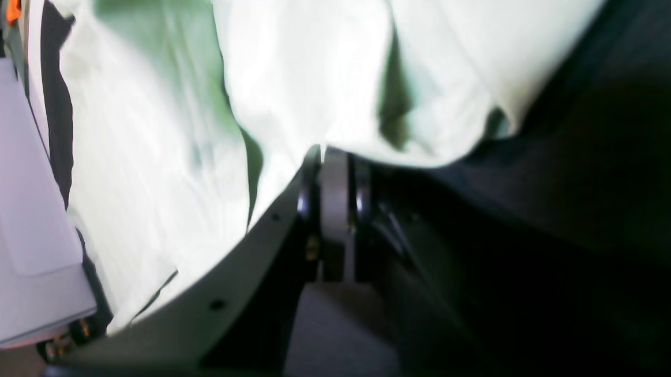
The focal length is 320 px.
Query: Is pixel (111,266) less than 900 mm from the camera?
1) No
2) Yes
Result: 2
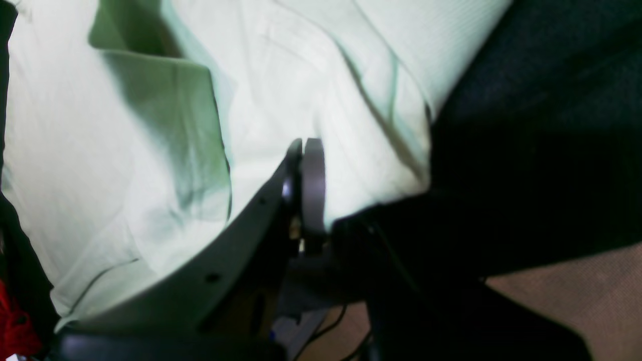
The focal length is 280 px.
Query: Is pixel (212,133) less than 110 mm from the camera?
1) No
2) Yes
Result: 1
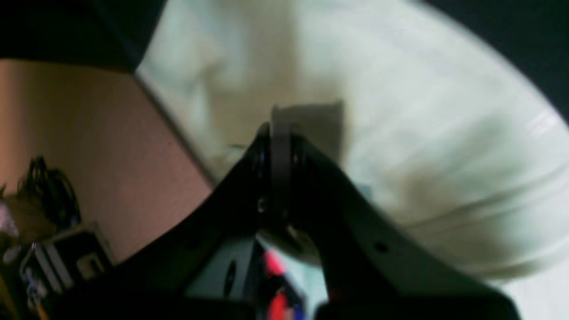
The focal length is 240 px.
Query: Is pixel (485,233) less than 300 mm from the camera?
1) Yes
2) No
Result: 1
